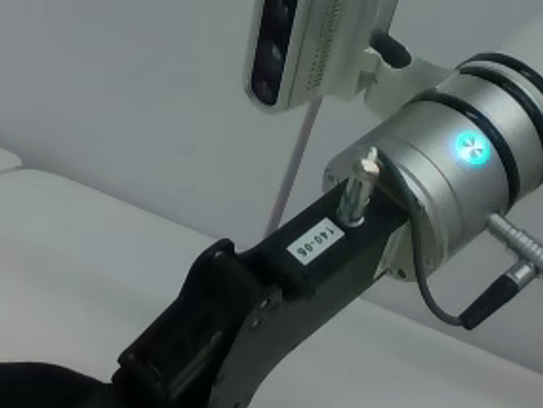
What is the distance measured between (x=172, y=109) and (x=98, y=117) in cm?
6.2

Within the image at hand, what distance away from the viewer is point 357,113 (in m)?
0.867

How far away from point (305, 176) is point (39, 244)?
235 millimetres

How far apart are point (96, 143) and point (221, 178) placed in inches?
4.18

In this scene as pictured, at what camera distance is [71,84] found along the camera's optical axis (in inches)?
35.87

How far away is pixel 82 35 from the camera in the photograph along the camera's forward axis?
2.956ft

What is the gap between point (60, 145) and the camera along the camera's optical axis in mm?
922

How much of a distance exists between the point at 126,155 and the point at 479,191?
0.478m

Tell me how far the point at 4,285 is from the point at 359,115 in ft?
1.073

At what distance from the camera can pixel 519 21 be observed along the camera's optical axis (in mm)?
832

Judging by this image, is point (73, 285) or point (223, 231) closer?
point (73, 285)

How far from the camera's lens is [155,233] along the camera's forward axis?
849 millimetres

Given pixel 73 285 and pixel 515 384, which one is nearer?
pixel 73 285

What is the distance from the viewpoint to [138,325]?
2.173 feet

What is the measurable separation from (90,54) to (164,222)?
0.146 metres

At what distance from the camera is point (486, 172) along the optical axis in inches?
18.83

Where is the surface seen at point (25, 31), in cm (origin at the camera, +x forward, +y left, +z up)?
(91.1, 19.6, 13.8)

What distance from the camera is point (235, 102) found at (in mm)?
885

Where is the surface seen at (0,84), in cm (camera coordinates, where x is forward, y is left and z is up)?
(92.4, 21.9, 9.6)

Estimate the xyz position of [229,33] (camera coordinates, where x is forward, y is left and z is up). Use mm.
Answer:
(876, 31, 130)
